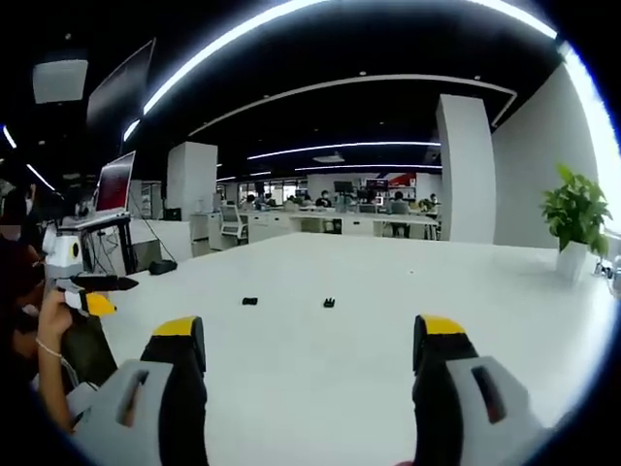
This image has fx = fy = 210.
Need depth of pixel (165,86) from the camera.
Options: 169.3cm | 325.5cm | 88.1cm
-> 169.3cm
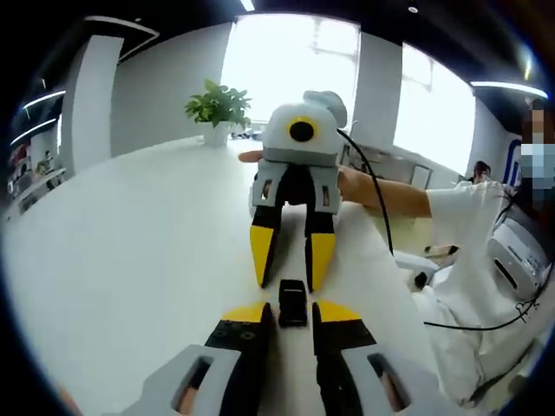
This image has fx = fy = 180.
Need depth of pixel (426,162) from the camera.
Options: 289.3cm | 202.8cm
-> 202.8cm
